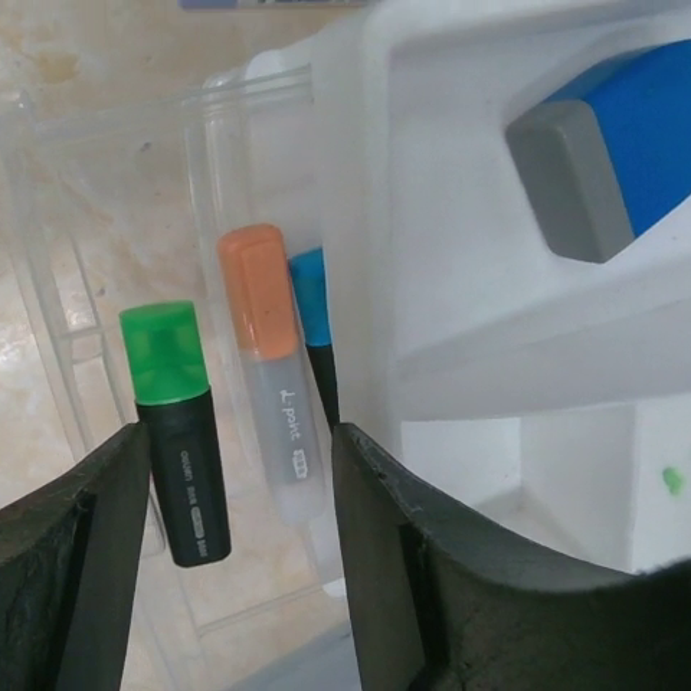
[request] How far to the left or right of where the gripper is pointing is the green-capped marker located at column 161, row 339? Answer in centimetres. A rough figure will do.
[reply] Approximately 3cm to the left.
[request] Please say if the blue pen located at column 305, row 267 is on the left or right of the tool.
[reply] I'm going with right.
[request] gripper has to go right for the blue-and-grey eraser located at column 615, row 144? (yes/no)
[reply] yes
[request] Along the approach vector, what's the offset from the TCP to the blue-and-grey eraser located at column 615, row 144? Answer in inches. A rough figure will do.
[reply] Close to 2in.
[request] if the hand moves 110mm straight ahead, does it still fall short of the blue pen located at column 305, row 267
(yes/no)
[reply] no
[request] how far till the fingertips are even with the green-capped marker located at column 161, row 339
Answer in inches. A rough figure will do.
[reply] 2in from the fingertips.
